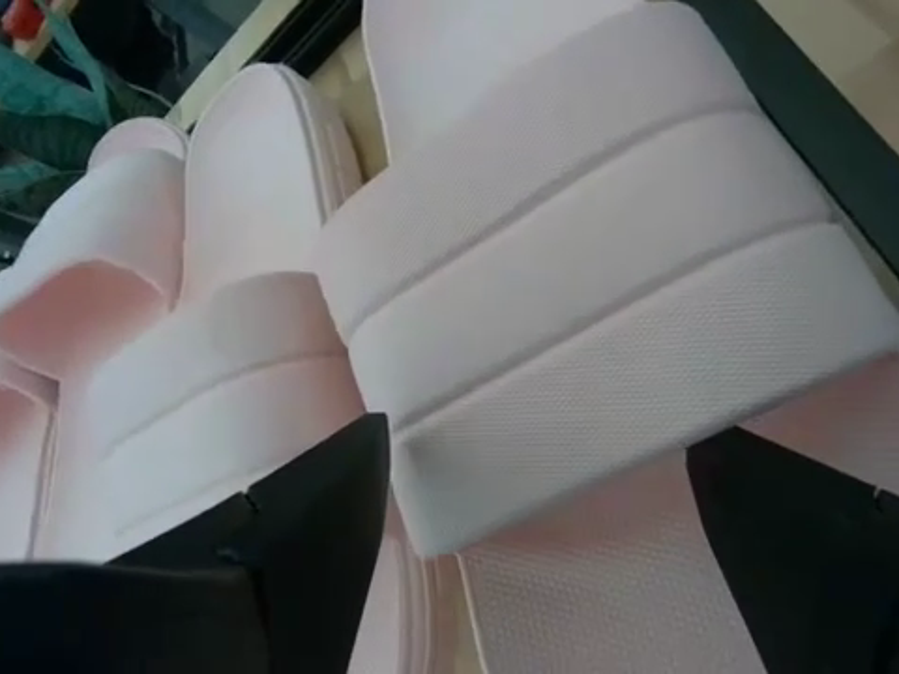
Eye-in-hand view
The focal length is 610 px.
Query: From the wrist camera, does the wide strap @ column 613, row 337 show up left or right of the gripper?
Result: right
Query: sideways and vertical correction to aim the gripper at the footbed @ column 596, row 560?
Result: 1.2 cm to the right, then 2.8 cm down
Query: Along the gripper frame's vertical axis, how far is the wide strap @ column 613, row 337 from where the gripper points?
Result: 2.2 cm up
